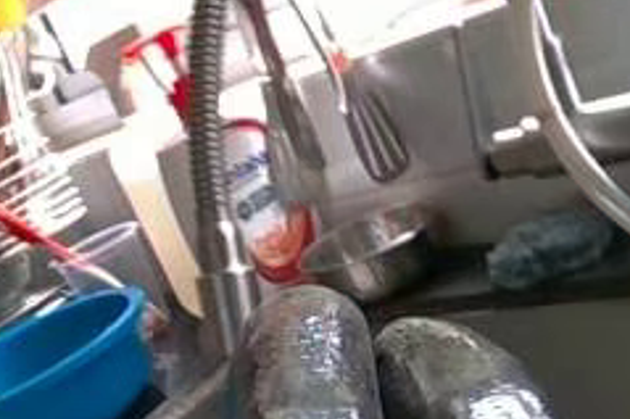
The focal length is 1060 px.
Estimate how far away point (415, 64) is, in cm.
56.6
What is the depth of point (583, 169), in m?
0.46
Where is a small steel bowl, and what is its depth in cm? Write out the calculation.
Pixel: (375, 254)
Endpoints: (313, 278), (431, 239)
Size in pixels = √((431 − 313)² + (278 − 239)²) = 124 px
Physical size ≈ 7.2 cm
Depth = focal length × physical size / size in pixels = 1060 × 7.2 / 124 = 61.5 cm
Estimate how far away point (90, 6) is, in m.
0.75
